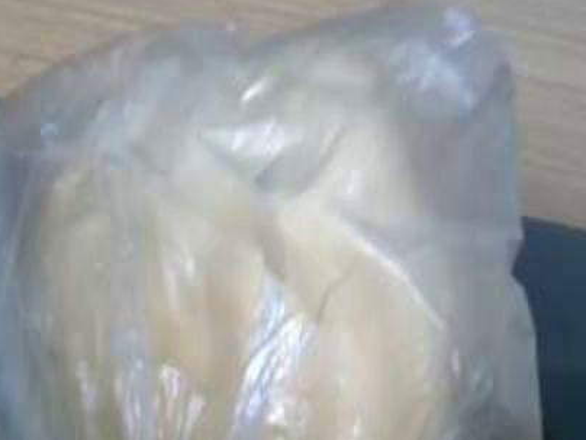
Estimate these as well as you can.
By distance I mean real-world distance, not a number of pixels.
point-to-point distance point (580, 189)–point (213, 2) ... 0.124 m
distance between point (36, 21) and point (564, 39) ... 0.189 m
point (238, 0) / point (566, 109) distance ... 0.111 m
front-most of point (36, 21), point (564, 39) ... point (36, 21)
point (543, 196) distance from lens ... 0.212 m
